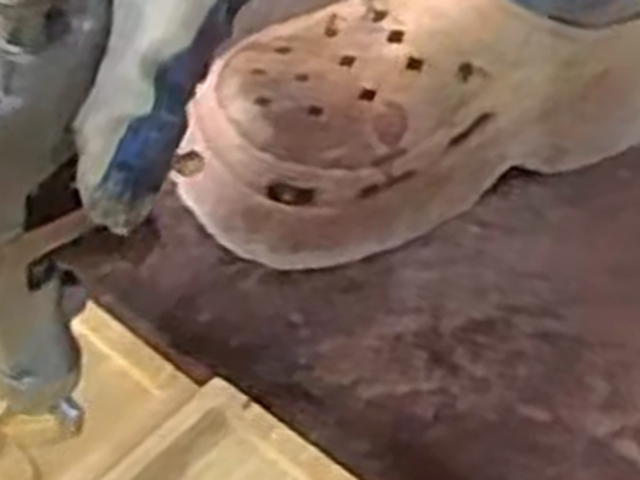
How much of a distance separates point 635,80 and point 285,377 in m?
0.221

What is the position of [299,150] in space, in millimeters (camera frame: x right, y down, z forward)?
(-10, -39, 585)

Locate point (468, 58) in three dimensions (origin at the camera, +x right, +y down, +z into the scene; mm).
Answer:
(63, -78, 601)

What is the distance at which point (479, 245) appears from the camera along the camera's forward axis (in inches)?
25.17

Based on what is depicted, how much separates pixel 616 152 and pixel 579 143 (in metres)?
0.024

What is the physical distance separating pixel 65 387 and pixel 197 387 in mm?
178

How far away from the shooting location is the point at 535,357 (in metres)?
0.597

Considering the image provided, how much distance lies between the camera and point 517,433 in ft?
1.864

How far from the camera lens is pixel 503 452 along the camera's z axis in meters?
0.562

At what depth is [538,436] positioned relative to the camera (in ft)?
1.864

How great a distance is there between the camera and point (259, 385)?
57.5 centimetres

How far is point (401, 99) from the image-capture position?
0.598 meters

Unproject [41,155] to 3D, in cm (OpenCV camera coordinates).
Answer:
(-6.9, -2.1, 32.4)

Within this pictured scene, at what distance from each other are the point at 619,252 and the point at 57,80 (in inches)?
15.14

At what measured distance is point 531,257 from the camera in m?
0.639

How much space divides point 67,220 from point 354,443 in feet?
0.823

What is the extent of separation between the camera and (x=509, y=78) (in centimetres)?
61.0

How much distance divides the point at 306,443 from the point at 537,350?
0.125 metres
